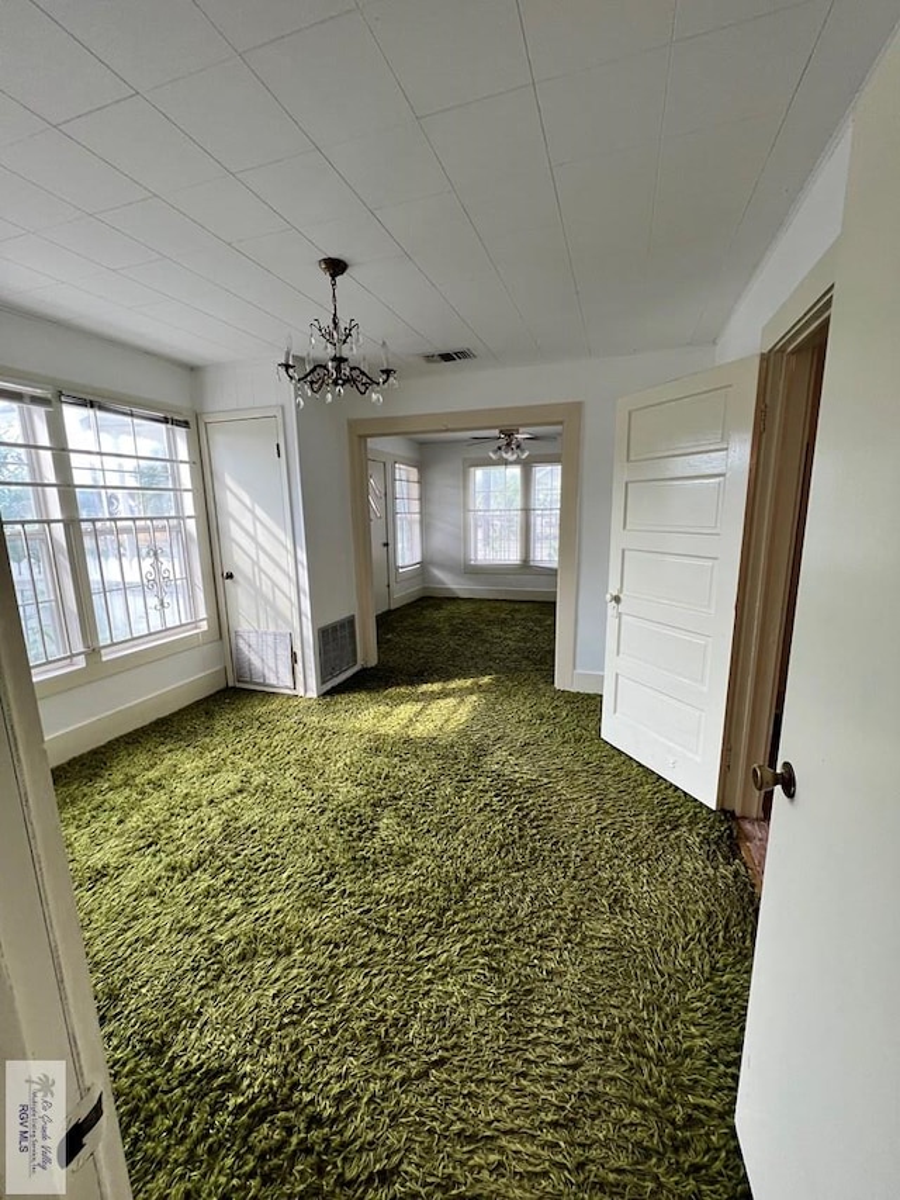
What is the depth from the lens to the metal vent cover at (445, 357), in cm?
347.1
